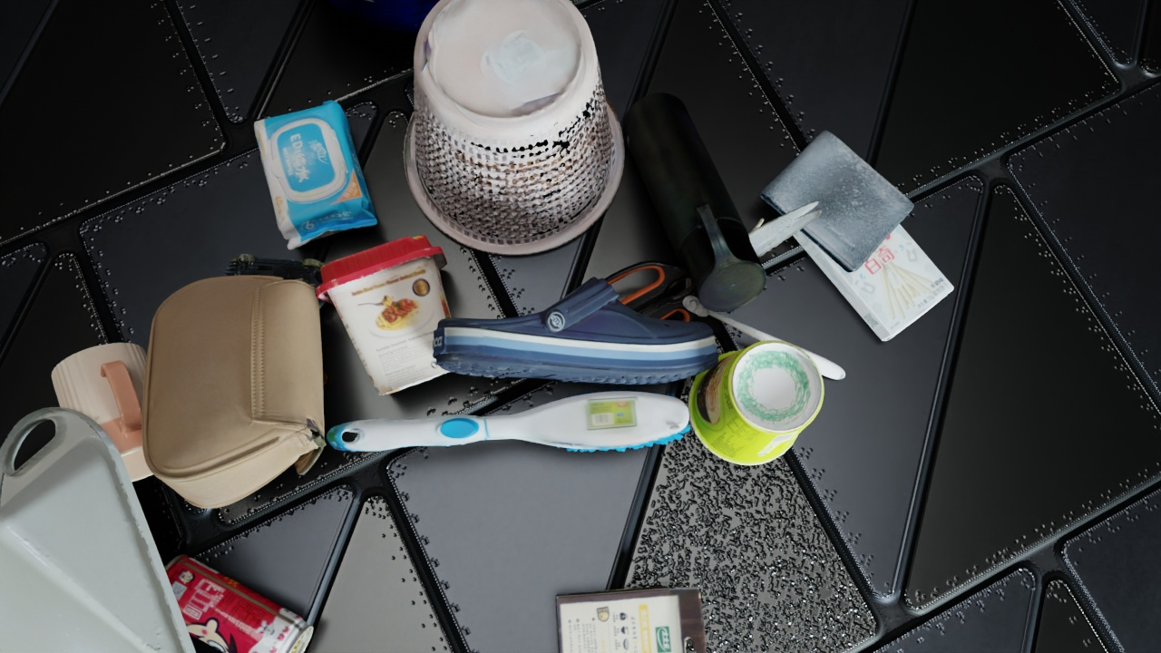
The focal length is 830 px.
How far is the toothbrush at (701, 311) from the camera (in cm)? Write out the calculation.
Edge pixels: (683, 299), (845, 377)
Real span across the view ~ 17.0 cm
Span in pixels = sqrt((845 - 683)**2 + (377 - 299)**2) = 180 px
Depth = focal length * real span / span in pixels = 830 * 17.0 / 180 = 78.4 cm
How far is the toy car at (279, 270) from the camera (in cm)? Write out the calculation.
Edge pixels: (230, 262), (320, 275)
Real span across the view ~ 8.9 cm
Span in pixels = sqrt((320 - 230)**2 + (275 - 262)**2) = 91 px
Depth = focal length * real span / span in pixels = 830 * 8.9 / 91 = 81.2 cm
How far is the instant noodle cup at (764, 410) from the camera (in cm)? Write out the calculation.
Edge pixels: (688, 401), (823, 401)
Real span across the view ~ 12.1 cm
Span in pixels = 823 - 688 = 135 px
Depth = focal length * real span / span in pixels = 830 * 12.1 / 135 = 74.4 cm
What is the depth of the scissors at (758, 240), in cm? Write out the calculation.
Edge pixels: (613, 282), (818, 211)
Real span across the view ~ 20.6 cm
Span in pixels = sqrt((818 - 613)**2 + (282 - 211)**2) = 217 px
Depth = focal length * real span / span in pixels = 830 * 20.6 / 217 = 78.8 cm
